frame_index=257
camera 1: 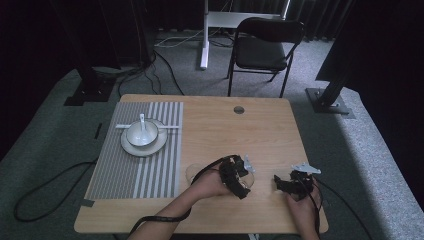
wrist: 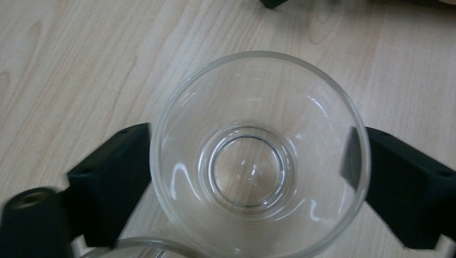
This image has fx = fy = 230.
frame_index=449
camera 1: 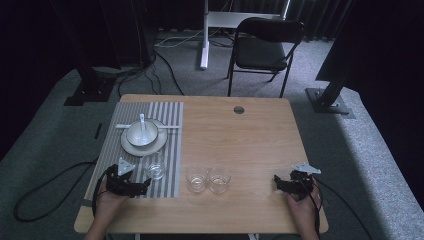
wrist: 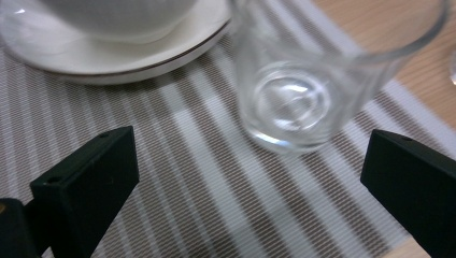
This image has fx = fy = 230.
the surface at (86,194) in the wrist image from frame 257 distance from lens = 6.1 cm
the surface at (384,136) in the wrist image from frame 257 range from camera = 8.3 cm
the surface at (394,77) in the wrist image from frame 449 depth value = 16.7 cm
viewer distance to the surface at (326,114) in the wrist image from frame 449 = 15.4 cm
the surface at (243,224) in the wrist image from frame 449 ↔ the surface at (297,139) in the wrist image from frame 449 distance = 6.1 cm
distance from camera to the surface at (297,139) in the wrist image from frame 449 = 14.7 cm
